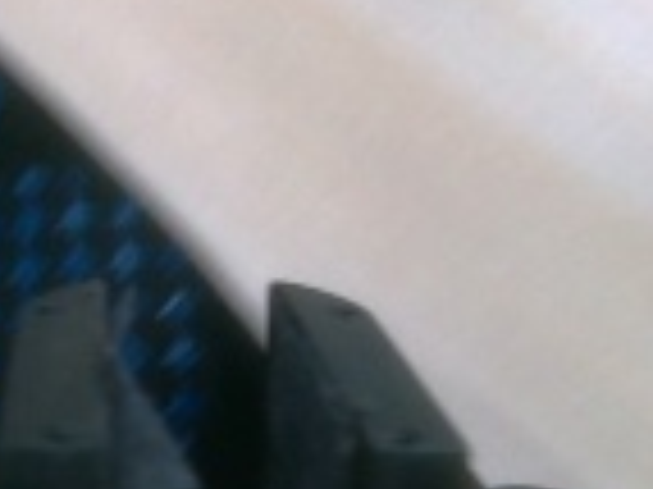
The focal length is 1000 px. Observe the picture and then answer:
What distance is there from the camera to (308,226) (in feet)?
0.501

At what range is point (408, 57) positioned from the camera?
0.171 metres

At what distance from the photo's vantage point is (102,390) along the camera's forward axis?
80 mm

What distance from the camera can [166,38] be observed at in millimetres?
165

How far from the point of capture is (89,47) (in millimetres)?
161

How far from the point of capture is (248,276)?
0.147 m

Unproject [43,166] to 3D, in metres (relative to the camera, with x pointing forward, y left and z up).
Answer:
(0.141, 0.041, 0.011)

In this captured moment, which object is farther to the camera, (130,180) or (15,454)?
(130,180)

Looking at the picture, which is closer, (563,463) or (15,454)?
(15,454)

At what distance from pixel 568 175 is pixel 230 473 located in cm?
8.2

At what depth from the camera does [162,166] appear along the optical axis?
6.03 inches

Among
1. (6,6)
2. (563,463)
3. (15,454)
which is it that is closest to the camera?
(15,454)

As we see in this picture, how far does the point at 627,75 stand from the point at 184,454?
10.6 centimetres

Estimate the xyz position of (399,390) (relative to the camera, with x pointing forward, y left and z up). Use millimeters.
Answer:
(83, -5, -12)

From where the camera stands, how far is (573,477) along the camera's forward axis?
0.464 ft

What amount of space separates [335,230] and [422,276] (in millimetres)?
14

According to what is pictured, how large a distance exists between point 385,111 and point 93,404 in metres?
0.098

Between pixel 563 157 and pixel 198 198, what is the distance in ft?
0.187

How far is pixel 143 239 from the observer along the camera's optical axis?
12.9 centimetres

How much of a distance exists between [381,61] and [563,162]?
32mm

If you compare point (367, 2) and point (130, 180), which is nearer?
point (130, 180)

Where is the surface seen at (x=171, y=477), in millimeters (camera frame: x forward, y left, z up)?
(102, 16, -24)

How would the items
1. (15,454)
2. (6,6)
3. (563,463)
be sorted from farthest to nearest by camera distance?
(6,6) → (563,463) → (15,454)
